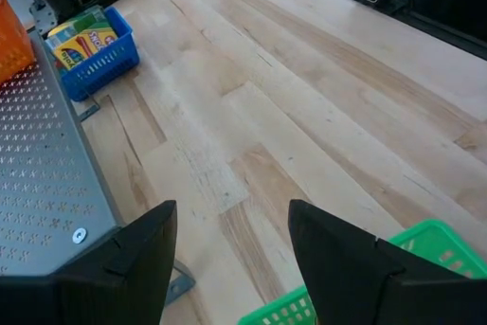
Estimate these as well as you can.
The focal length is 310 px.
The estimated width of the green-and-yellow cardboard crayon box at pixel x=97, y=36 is 1.6 inches.
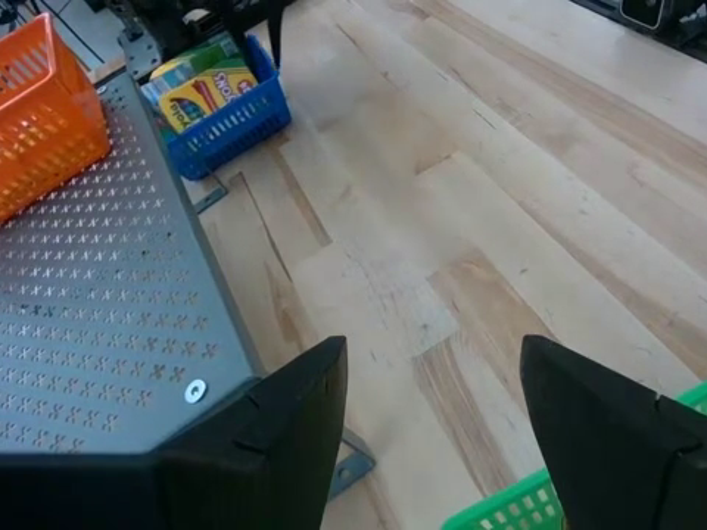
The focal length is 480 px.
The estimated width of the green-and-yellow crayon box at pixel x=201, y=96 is 1.5 inches.
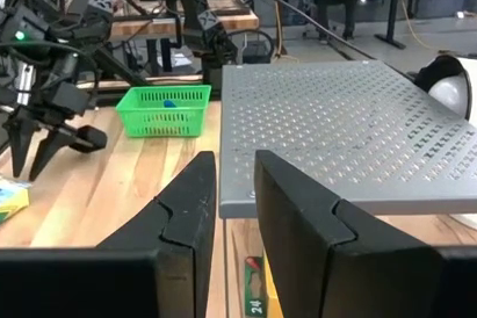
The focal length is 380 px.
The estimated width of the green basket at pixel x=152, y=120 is 5.6 inches.
